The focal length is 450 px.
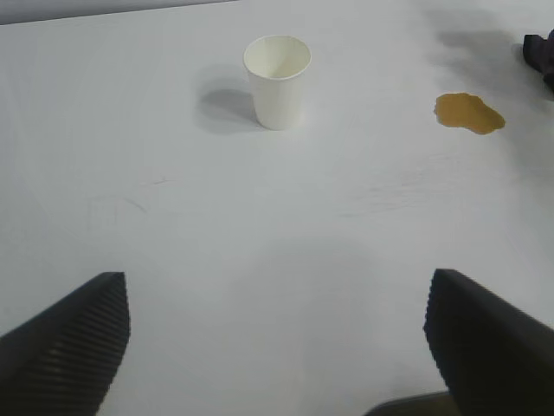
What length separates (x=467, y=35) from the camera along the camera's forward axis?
61.6 cm

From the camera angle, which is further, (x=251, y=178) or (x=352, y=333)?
(x=251, y=178)

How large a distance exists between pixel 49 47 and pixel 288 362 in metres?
0.528

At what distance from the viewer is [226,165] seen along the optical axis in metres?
0.477

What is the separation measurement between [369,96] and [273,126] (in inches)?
5.04

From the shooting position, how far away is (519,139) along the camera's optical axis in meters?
0.495

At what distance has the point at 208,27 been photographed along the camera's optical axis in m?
0.637

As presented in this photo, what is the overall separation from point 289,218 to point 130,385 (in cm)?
19.6

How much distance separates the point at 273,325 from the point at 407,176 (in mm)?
210

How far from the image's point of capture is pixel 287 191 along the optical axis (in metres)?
0.455

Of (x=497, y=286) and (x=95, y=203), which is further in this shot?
(x=95, y=203)

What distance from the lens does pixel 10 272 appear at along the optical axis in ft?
1.319

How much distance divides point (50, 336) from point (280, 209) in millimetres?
358

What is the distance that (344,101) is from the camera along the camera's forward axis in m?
0.537

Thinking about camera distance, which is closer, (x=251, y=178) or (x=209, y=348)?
(x=209, y=348)

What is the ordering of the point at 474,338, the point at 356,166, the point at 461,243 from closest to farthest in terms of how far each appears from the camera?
1. the point at 474,338
2. the point at 461,243
3. the point at 356,166

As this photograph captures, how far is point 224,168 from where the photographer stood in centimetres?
47.5

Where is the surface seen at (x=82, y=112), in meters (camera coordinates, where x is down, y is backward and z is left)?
(-0.100, -0.530, 0.236)

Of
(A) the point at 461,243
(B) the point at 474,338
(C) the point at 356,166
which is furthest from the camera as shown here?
(C) the point at 356,166

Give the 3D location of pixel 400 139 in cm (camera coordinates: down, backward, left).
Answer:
(-6.3, -49.7, -13.1)

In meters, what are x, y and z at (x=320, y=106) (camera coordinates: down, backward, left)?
(-0.108, -0.532, -0.045)

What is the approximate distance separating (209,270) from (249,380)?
0.102 meters

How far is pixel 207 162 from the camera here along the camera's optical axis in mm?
480
